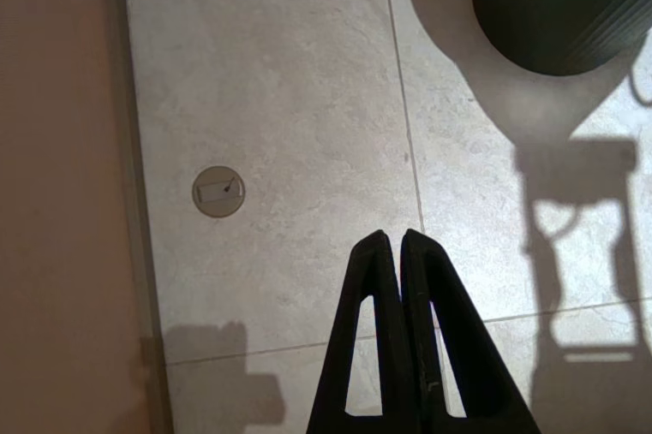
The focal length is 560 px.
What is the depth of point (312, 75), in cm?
64.2
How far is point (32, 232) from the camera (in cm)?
39.1
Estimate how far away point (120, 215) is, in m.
0.551
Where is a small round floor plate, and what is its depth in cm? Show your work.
Position in the image: (218, 185)
Opposite edges: (192, 192), (244, 192)
Span in pixels = 244 − 192 = 52 px
Physical span ≈ 5.8 cm
Distance from the camera = focal length × physical span / span in pixels = 560 × 5.8 / 52 = 62.5 cm
